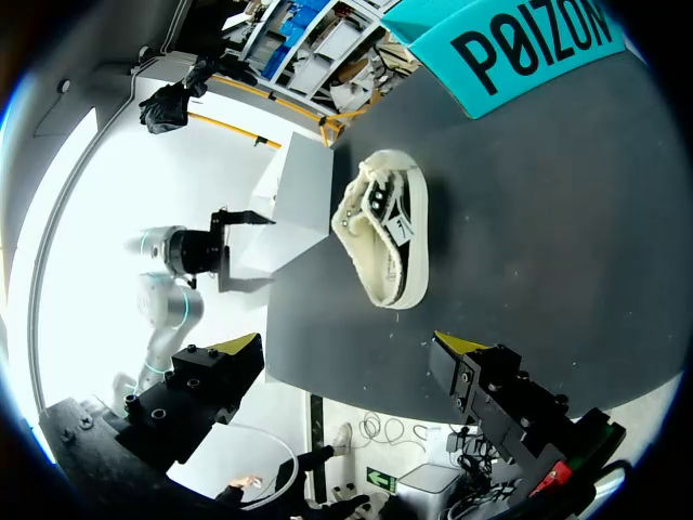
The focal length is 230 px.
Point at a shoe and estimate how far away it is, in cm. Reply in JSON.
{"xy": [381, 217], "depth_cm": 27.4}
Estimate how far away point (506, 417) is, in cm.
3.9
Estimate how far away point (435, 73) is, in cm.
20.3
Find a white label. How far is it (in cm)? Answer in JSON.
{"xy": [401, 230], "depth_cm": 28.3}
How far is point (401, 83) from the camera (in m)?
0.44
